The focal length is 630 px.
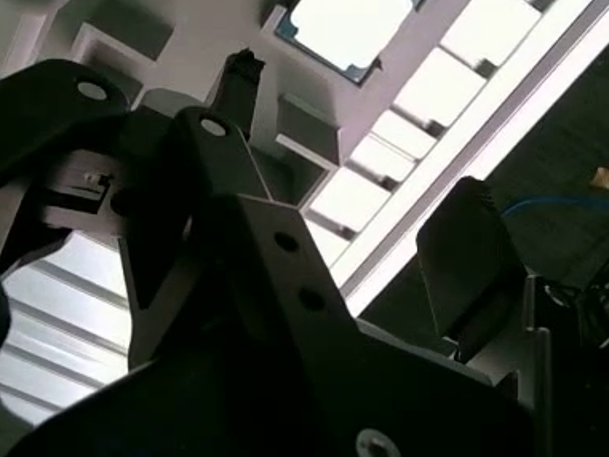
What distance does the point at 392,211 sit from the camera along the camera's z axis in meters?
0.357

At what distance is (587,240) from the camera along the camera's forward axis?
140.3cm

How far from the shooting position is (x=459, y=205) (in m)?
0.152

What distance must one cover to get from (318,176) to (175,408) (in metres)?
0.231

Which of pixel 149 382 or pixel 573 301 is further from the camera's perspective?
pixel 573 301

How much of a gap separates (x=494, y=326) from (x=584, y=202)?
133.9 centimetres

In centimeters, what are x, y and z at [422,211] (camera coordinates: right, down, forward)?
(6.7, -1.0, 35.8)

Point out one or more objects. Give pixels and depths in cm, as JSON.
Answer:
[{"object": "cpu", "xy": [349, 10], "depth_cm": 27.0}]

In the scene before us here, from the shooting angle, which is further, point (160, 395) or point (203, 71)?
point (203, 71)

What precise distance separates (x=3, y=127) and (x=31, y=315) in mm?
350

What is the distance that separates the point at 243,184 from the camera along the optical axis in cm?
10.2

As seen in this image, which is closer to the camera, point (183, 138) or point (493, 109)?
point (183, 138)

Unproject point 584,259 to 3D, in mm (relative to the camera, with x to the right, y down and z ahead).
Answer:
(631, 70, 1432)

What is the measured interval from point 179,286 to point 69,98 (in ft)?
0.117

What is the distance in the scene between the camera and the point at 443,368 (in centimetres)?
8.9

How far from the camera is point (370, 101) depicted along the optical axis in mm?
312

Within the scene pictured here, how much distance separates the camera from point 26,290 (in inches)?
15.43

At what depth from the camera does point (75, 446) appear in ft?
0.197
